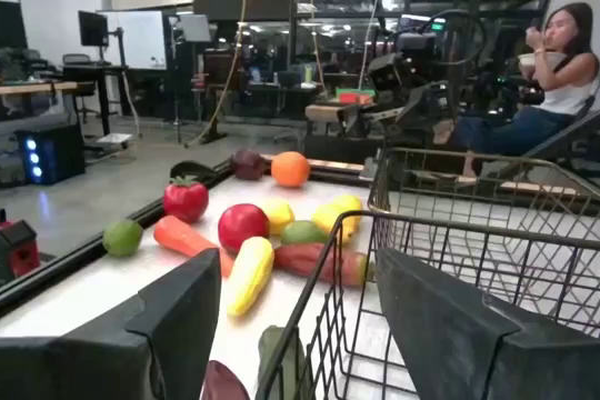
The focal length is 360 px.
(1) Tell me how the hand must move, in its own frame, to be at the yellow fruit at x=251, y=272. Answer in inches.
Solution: Left 1.0 inches, down 5.8 inches and forward 9.5 inches.
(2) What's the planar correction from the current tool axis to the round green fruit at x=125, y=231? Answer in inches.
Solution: Left 7.6 inches and down 5.4 inches.
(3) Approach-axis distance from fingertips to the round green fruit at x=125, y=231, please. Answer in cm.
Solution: 32.5 centimeters.
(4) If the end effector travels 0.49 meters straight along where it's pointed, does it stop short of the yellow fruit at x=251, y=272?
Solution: No.
